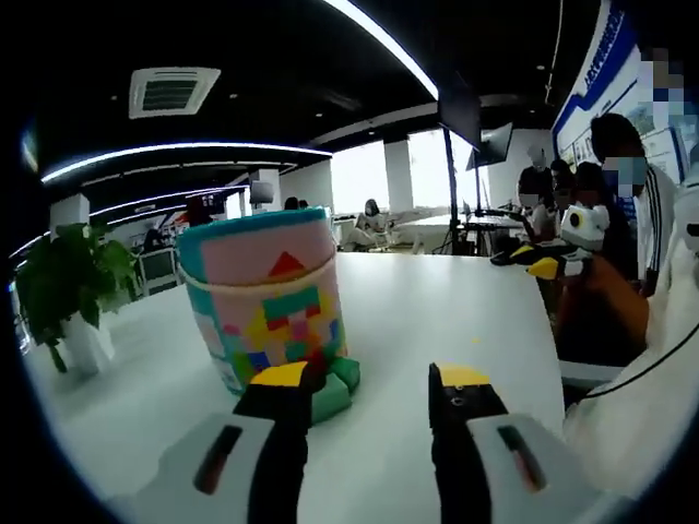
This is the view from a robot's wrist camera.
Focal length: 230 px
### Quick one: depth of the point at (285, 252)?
7.6 inches

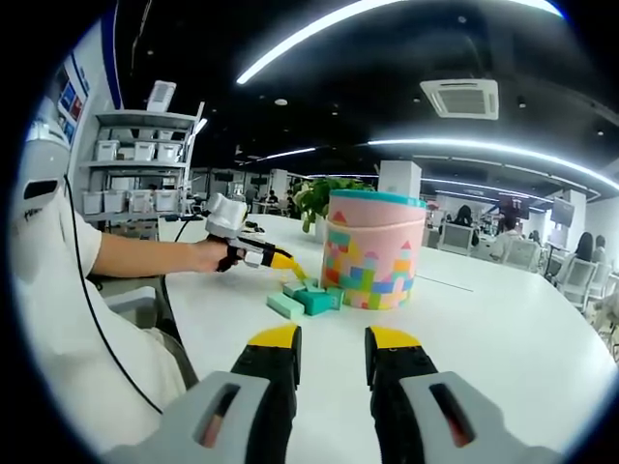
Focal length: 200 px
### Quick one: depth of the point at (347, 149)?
195.2 inches

